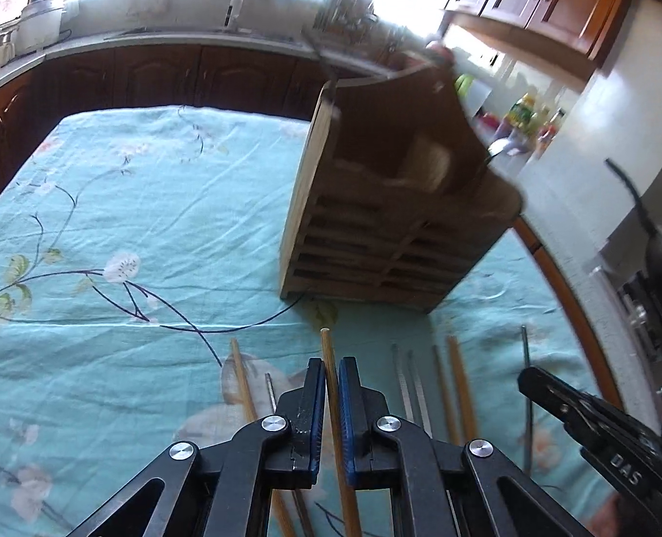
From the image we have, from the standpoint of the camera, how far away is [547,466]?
182 mm

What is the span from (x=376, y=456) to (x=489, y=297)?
0.295m

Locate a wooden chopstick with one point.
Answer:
(329, 355)

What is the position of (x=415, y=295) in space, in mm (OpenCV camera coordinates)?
(70, 22, 241)

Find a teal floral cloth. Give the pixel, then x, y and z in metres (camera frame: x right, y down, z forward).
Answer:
(100, 214), at (-0.209, -0.053, 0.211)

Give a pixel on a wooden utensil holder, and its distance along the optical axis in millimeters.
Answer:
(382, 214), 172 millimeters

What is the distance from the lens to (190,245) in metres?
0.225

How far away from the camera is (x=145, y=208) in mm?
234

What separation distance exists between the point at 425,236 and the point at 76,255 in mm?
266

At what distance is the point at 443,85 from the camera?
0.557 ft

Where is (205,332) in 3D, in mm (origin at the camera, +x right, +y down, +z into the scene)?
(-82, 41, 182)

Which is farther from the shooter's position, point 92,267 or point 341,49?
point 341,49

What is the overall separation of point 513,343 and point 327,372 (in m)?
0.251

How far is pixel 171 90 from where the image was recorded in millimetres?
868

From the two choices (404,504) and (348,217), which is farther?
(348,217)

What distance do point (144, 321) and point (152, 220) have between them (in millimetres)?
102

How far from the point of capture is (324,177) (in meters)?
0.150

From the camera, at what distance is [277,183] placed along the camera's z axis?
318mm

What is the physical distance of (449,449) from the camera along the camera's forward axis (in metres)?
0.068

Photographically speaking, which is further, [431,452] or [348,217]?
[348,217]
